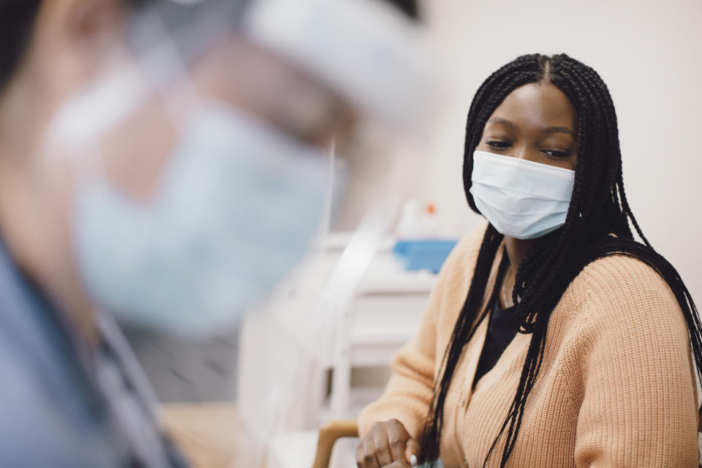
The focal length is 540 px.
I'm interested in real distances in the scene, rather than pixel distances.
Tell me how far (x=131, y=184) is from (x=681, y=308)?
96 cm

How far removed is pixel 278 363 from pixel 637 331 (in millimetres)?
924

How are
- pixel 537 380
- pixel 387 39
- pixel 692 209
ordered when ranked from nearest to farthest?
1. pixel 537 380
2. pixel 692 209
3. pixel 387 39

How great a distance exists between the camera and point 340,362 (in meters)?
1.30

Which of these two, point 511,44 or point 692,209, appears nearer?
point 692,209

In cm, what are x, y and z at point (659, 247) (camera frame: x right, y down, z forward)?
(52, 2, 91)

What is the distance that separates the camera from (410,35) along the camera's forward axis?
1086mm

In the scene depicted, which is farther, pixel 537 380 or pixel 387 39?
pixel 387 39

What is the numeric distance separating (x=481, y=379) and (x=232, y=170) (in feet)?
1.99

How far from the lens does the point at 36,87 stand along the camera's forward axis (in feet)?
3.54

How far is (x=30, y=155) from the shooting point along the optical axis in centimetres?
109

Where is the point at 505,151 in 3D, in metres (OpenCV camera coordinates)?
(0.21, -0.11, 0.74)

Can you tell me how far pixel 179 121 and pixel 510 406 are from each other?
0.80 m

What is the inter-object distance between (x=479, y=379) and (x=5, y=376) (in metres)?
0.86

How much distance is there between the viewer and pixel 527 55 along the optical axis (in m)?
0.75

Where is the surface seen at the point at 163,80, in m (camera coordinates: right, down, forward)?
(-0.37, -0.31, 1.07)

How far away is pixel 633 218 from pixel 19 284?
1.09m

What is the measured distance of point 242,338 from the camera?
1135 mm

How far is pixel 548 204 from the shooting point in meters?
0.71

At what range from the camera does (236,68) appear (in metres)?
1.06

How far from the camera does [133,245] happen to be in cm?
107

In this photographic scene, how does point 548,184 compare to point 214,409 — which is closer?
point 548,184

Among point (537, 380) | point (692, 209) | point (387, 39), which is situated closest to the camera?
point (537, 380)
